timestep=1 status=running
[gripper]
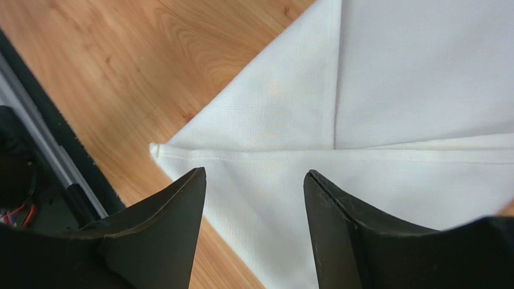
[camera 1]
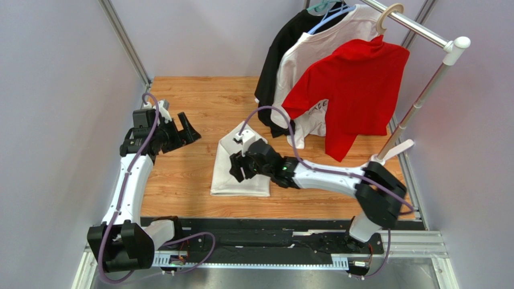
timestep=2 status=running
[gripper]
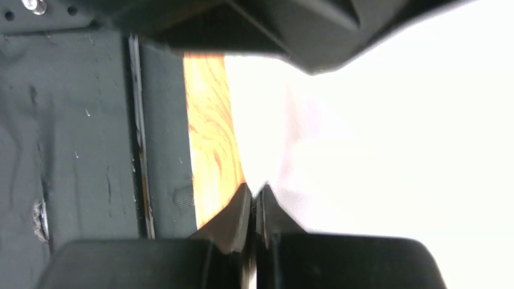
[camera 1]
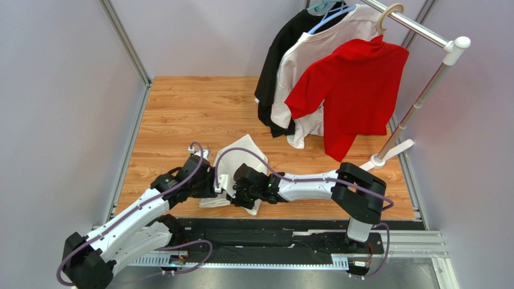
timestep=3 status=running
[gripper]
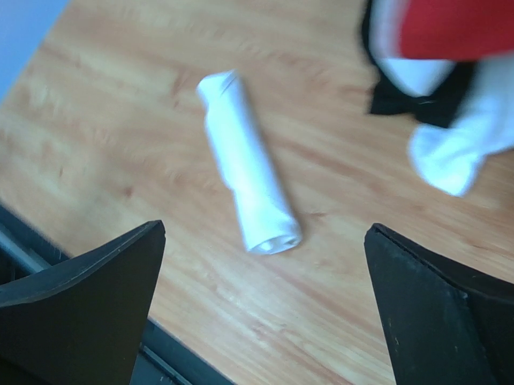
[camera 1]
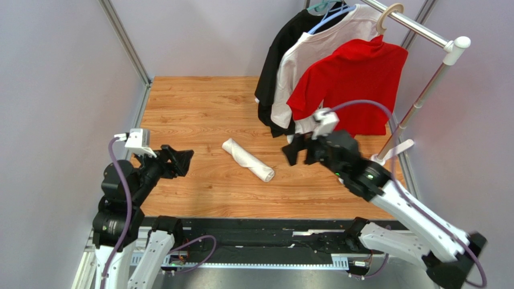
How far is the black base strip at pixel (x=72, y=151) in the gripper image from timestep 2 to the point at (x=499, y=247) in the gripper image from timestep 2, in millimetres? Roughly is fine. It's about 286 mm.
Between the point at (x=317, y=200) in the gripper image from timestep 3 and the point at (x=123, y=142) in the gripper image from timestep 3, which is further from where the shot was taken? The point at (x=123, y=142) in the gripper image from timestep 3 is the more distant one.
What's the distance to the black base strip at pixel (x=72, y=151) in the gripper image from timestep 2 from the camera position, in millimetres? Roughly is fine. It's roughly 172 mm from the lens.
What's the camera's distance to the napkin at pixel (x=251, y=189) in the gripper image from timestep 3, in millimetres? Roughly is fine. The camera is 399 mm from the napkin at pixel (x=251, y=189) in the gripper image from timestep 3.
